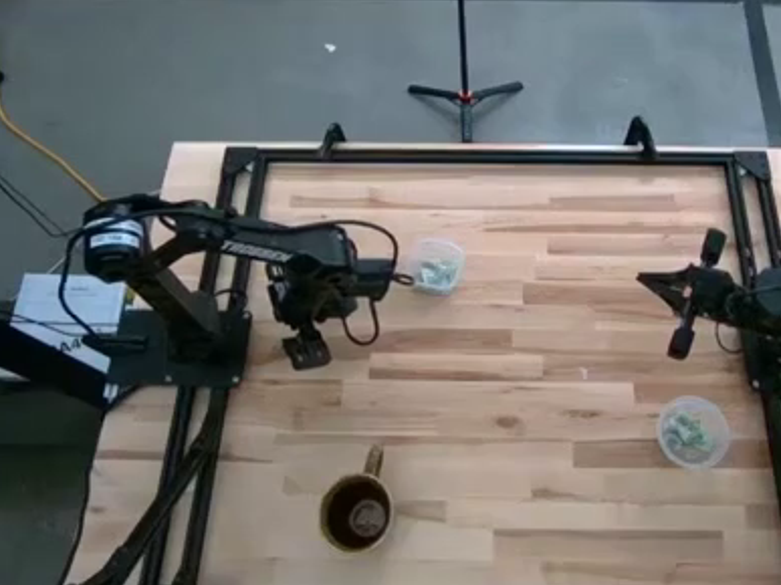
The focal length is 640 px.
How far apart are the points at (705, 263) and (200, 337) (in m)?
0.73
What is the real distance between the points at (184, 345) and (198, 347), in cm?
1.9
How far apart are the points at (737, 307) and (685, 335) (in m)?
0.08
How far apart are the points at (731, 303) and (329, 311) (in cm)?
57.4
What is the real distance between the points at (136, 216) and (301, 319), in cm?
30.0
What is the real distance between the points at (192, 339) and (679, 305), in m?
0.69
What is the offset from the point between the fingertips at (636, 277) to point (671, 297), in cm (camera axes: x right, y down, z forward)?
3.9, 2.7, -4.0
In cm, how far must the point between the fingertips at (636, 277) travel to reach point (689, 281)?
7.5
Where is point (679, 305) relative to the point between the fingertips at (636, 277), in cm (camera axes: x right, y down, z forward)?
5.0, 3.9, -4.2
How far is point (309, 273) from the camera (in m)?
0.83
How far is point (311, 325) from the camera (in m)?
0.98
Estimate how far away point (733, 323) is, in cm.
88.4
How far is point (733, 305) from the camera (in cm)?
87.3
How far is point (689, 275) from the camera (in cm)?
90.8
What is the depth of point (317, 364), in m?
0.94
